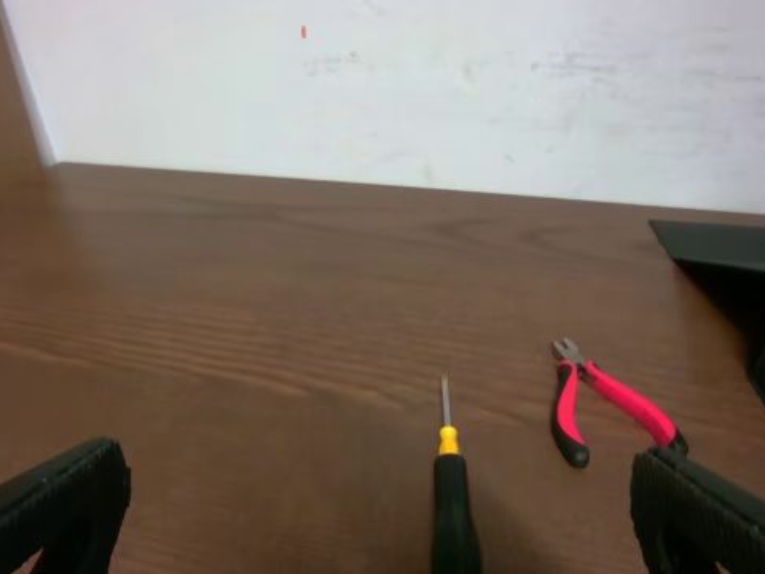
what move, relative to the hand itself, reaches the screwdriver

3.4cm right / 14.4cm down / 9.2cm forward

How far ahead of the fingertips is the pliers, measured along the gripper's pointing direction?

22.2cm

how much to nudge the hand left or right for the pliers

13.4cm right

